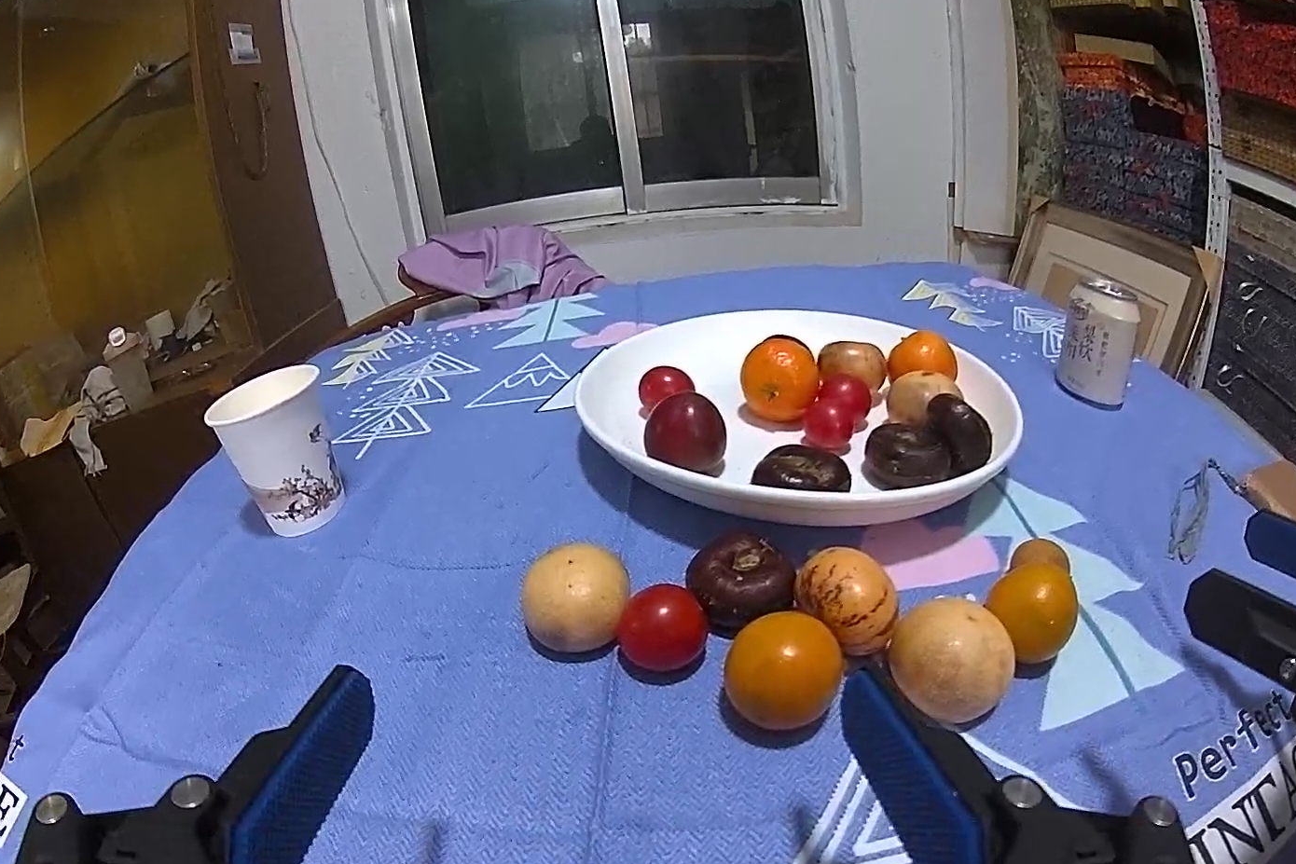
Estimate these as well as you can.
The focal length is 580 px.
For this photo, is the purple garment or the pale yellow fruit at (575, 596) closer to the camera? pale yellow fruit
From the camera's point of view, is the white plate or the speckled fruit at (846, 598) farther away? white plate
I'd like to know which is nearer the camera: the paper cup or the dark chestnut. dark chestnut
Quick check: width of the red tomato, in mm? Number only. 30
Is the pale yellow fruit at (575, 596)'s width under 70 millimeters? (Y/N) Y
